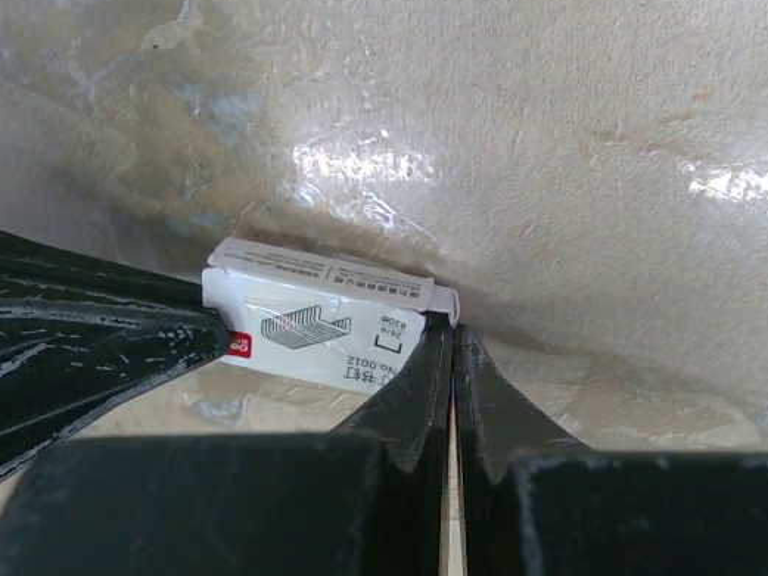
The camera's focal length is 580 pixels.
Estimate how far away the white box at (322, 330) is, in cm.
15.4
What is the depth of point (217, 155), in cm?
15.2
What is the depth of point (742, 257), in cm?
13.4
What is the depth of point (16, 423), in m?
0.13
